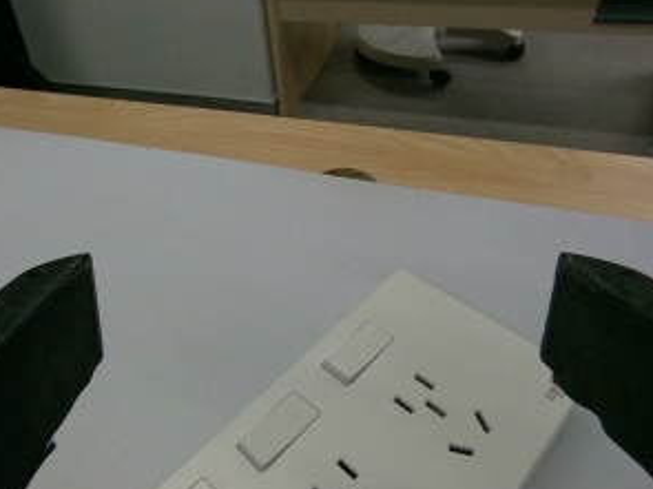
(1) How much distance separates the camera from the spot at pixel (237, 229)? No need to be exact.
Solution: Approximately 284 millimeters.
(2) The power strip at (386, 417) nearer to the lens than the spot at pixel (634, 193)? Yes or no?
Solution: Yes
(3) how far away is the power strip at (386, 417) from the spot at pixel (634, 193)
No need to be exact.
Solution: Straight line: 249 millimeters.
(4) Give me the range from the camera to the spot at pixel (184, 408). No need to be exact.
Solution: About 202 millimeters.
